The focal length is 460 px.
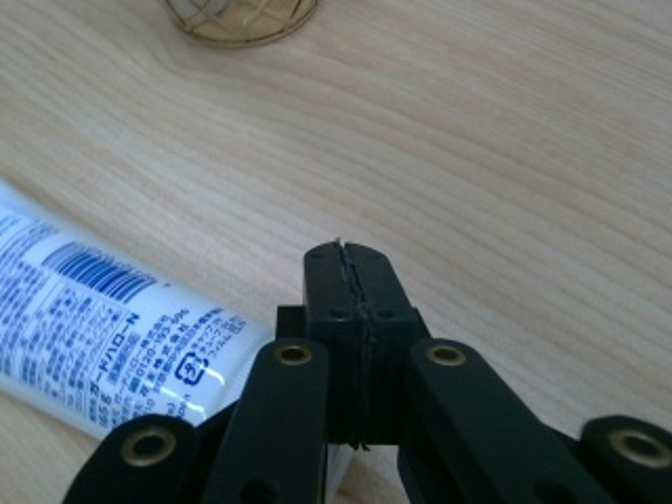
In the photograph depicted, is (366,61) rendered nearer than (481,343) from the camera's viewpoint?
No

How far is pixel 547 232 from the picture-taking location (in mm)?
150

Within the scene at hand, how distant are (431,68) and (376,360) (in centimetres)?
14.0

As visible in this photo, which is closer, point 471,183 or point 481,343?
point 481,343

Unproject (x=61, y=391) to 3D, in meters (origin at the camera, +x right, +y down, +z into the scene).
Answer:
(-0.070, 0.036, 0.110)

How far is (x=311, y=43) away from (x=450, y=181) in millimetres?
84

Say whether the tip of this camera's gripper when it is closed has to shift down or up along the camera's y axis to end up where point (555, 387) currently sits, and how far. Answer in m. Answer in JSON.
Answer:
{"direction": "down", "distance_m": 0.029}

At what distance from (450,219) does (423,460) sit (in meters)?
0.10

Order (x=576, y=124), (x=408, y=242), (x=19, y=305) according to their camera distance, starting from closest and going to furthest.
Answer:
(x=19, y=305) → (x=408, y=242) → (x=576, y=124)

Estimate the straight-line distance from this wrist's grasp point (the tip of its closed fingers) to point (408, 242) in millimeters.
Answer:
43

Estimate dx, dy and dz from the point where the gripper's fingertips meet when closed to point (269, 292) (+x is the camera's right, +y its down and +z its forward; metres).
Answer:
(-0.021, 0.004, 0.028)

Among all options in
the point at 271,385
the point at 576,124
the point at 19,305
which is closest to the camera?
the point at 271,385

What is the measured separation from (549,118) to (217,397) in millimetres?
149

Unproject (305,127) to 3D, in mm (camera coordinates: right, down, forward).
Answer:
(-12, -46, 168)

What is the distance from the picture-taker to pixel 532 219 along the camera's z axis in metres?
0.15

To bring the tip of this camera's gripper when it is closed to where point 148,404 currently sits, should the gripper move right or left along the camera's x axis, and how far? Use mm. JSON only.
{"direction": "left", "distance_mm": 44}

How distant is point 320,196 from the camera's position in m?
0.15

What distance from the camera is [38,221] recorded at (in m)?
0.13

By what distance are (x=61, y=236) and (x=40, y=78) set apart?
9.6cm

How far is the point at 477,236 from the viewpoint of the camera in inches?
5.88

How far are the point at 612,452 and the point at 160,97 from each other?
0.18m

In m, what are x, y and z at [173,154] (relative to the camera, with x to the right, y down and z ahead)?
(-0.060, -0.036, 0.163)

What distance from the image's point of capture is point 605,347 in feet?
0.44

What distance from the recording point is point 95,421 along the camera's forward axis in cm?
10.9

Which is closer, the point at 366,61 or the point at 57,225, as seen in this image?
the point at 57,225

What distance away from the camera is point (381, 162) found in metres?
0.16

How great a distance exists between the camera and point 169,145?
16.5cm
